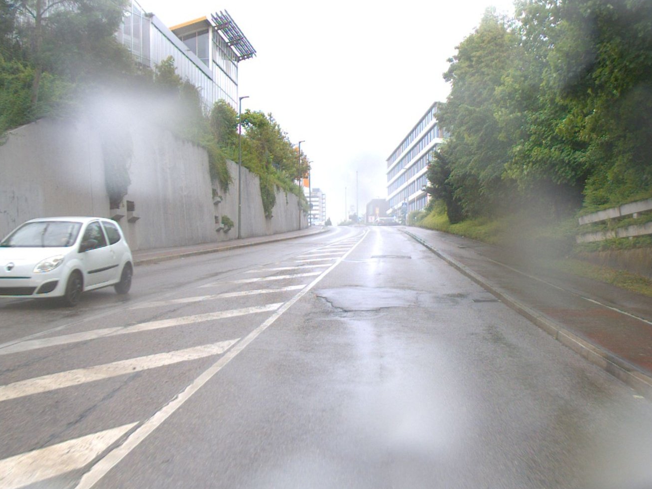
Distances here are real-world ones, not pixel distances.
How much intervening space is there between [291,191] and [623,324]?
63813 mm

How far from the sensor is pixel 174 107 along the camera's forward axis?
119 ft

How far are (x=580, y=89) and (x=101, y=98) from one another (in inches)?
713

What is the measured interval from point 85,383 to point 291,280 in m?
11.4

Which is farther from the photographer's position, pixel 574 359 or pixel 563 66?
pixel 563 66

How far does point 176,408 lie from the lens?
21.7ft

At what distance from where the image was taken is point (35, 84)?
2550 cm

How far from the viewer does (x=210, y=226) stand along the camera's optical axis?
1676 inches

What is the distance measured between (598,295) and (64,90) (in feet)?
71.2

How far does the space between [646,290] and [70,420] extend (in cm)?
1227

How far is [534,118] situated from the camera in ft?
103

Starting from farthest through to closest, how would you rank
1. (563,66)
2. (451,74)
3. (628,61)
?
(451,74), (563,66), (628,61)

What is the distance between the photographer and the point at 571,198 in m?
32.8

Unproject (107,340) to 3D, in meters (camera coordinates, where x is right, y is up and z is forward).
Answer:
(-2.63, -1.10, 9.87)

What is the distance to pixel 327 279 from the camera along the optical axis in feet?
64.1

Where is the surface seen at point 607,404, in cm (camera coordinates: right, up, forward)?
(236, -128, 668)

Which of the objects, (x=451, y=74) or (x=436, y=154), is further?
(x=436, y=154)

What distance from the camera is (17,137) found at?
23675 millimetres

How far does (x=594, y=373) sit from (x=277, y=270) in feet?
48.1

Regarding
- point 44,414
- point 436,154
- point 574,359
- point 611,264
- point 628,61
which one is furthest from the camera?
point 436,154

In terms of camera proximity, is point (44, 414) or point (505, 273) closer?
point (44, 414)

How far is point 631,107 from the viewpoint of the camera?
66.8ft

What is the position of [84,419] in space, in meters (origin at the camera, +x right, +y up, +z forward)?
(-1.80, -1.25, 6.15)
